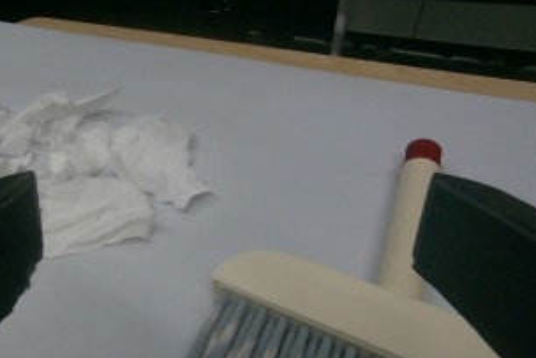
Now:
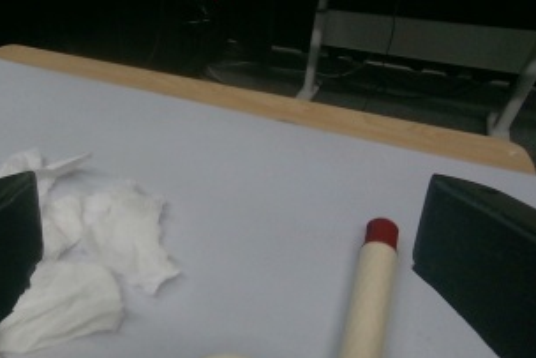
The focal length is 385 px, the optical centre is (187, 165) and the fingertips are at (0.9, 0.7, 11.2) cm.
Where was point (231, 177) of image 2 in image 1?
[261, 113]
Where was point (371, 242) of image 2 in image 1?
[413, 159]
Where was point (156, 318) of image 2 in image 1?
[185, 230]
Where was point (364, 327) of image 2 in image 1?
[407, 228]
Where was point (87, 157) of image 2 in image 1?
[115, 93]
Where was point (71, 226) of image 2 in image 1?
[99, 154]
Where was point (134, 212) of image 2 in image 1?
[163, 140]
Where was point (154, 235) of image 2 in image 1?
[183, 158]
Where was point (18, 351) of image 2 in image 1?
[49, 256]
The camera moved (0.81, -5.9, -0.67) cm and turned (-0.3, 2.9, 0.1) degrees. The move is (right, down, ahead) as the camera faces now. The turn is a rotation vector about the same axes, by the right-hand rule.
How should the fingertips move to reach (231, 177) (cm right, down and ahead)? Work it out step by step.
Match in image 1: (261, 113)
Lens distortion: small
With the camera's turn undone = (261, 113) rotated by (0.3, -2.9, -0.1) degrees = (241, 111)
Disparity in y = 111 − 177 = -66 px
Pixels from centre = 111 − 165 = -54 px
Depth = (focal length × move down − pixels from centre × move ahead) / disparity = (385 × (-5.9) − (-54) × (-0.67)) / (-66) = (-2271.5 − 36.18) / (-66) = -2307.68 / (-66) = 35.0 cm
Right of the camera = (x − centre x) × depth / focal length = (231 − 187) × 35.0 / 385 = 4.0 cm
Down from the camera = (y − centre y) × depth / focal length = (177 − 165) × 35.0 / 385 = 1.1 cm
Offset = (right, down, depth) − fingertips = (4.0, 1.1, 35.0) − (0.9, 0.7, 11.2) = (3.1, 0.4, 23.8) cm
Between the fingers? no
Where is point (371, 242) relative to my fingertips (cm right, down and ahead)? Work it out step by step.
Match in image 1: (413, 159)
Lens distortion: small
With the camera's turn undone = (413, 159) rotated by (0.3, -2.9, -0.1) degrees = (388, 157)
Disparity in y = 157 − 242 = -85 px
Pixels from centre = 157 − 165 = -8 px
Depth = (focal length × move down − pixels from centre × move ahead) / disparity = (385 × (-5.9) − (-8) × (-0.67)) / (-85) = (-2271.5 − 5.36) / (-85) = -2276.86 / (-85) = 26.8 cm
Right of the camera = (x − centre x) × depth / focal length = (371 − 187) × 26.8 / 385 = 12.8 cm
Down from the camera = (y − centre y) × depth / focal length = (242 − 165) × 26.8 / 385 = 5.4 cm
Offset = (right, down, depth) − fingertips = (12.8, 5.4, 26.8) − (0.9, 0.7, 11.2) = (11.9, 4.7, 15.6) cm
Between the fingers? no
